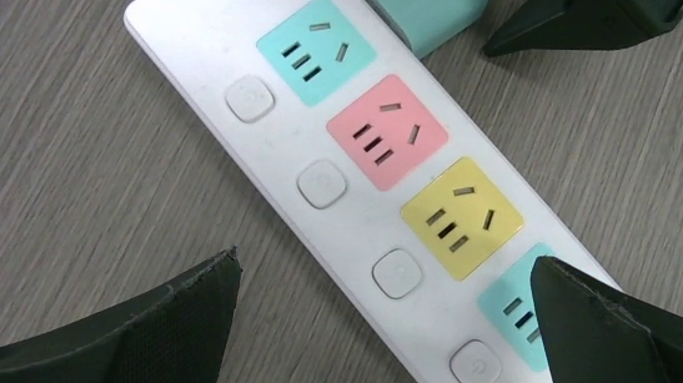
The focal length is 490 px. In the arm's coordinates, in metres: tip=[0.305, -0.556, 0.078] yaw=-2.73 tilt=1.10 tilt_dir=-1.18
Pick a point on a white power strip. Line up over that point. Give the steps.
White power strip: at (417, 215)
Spot straight below the gripper: (387, 271)
Gap right in the image ≈ 0.011 m
Gap up in the image ≈ 0.020 m
Image right, in the arm's axes = (cos(yaw), sin(yaw)) = (cos(-2.73), sin(-2.73)) = (-0.916, -0.400)
Image up, in the arm's axes = (-sin(yaw), cos(yaw)) = (0.400, -0.916)
Move = gap right · image right + gap up · image up = 0.011 · (-0.916, -0.400) + 0.020 · (0.400, -0.916) = (-0.002, -0.023) m
New position = tip + move = (0.305, -0.556) + (-0.002, -0.023) = (0.303, -0.579) m
Length of the move = √((-0.002)² + (-0.023)²) = 0.023 m
Lined up before the move (within 0.02 m)? 0.023 ≥ 0.02, so no
